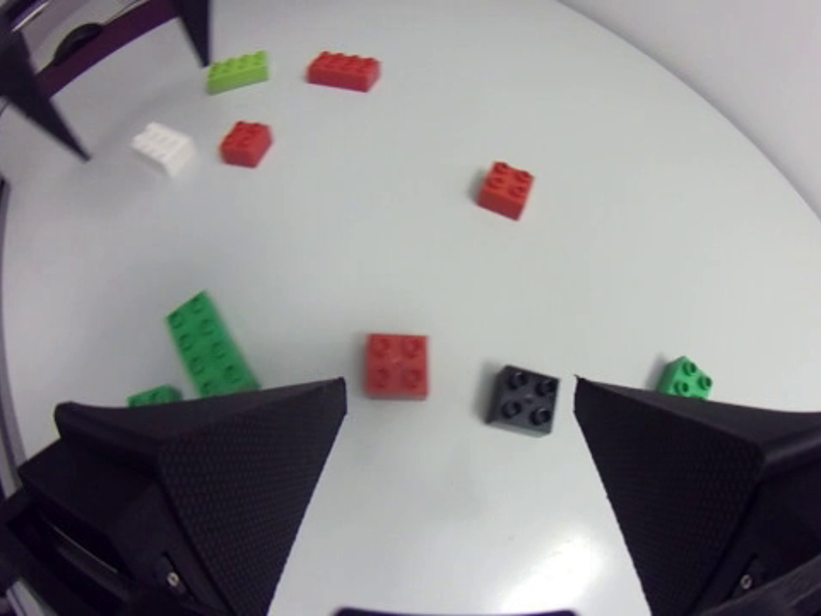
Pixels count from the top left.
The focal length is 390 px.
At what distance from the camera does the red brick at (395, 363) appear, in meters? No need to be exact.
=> 0.19m
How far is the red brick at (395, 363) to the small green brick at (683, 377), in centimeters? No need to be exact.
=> 18cm
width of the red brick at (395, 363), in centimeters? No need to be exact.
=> 3cm
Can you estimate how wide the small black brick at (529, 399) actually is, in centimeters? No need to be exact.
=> 3cm
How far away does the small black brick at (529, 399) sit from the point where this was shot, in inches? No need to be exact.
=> 8in
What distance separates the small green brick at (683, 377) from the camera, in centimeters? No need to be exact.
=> 21cm
